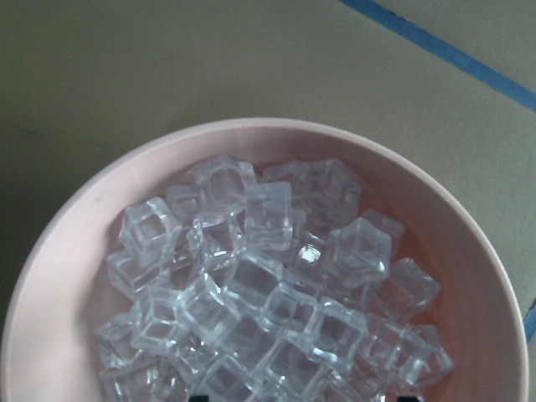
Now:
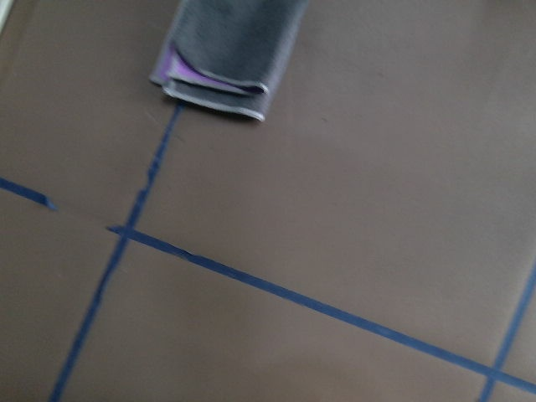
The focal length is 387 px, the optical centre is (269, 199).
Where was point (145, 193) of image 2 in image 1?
out of view
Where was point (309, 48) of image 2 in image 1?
out of view
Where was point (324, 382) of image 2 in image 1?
[346, 121]
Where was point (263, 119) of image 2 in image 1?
out of view
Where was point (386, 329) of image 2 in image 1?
[458, 51]
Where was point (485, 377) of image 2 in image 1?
out of view
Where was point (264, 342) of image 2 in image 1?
[259, 43]
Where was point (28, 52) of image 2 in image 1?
out of view
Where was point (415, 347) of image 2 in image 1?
[501, 87]
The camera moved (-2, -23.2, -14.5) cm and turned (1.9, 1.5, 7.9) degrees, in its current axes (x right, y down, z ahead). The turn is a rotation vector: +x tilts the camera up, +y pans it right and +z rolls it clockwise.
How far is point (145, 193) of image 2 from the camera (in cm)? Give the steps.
Same point in image 1: out of view, so can't triangulate
Depth by eye: about 38.8 cm
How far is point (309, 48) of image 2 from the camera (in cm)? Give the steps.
Same point in image 1: out of view, so can't triangulate
Depth by eye: about 39.0 cm
